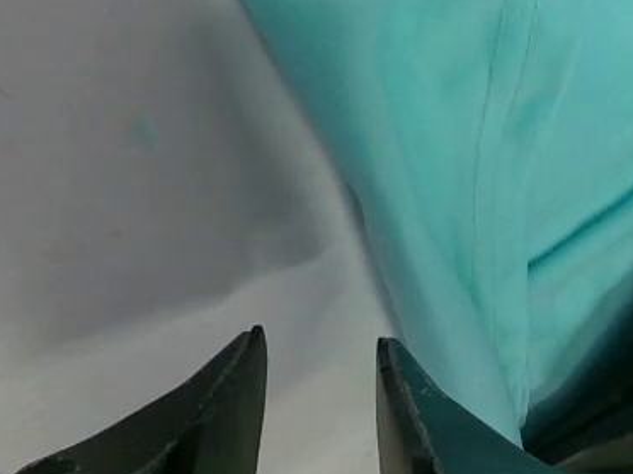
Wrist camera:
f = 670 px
**how far in front of the tool tip is the fabric at pixel <513, 41>, along the approach
Round it.**
Around 7 cm forward.

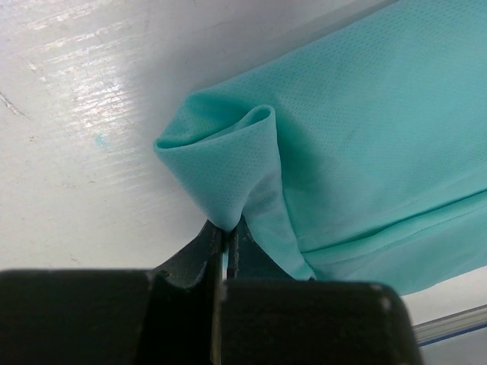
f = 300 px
**how far in front of the tool tip is the fabric at pixel <345, 146>, along the approach
Round it.**
Around 2 cm forward.

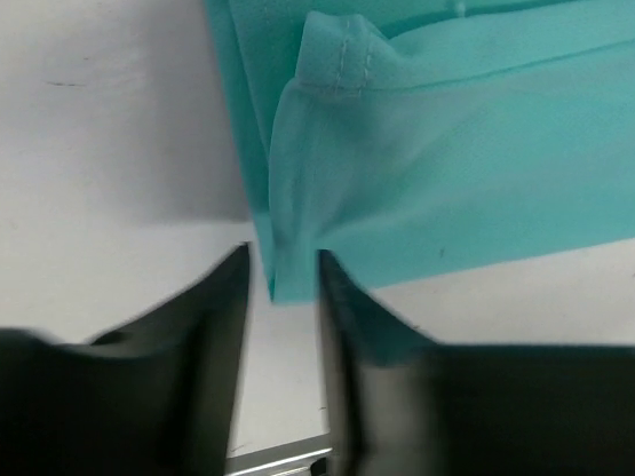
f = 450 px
**how far in front of the tool tip is the fabric at pixel <449, 93>, along the approach
Round it.**
Around 3 cm forward.

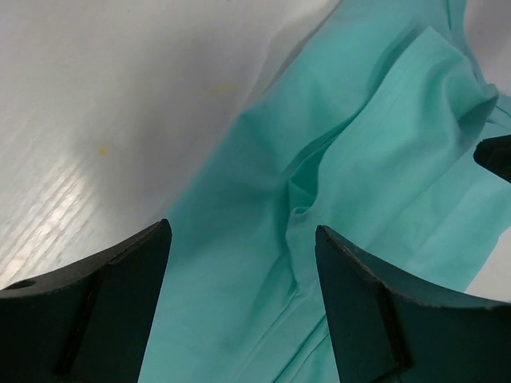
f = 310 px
**how far in front of the tool tip is the fabric at pixel <357, 144>, along the approach
Round it.**
Around 5 cm forward.

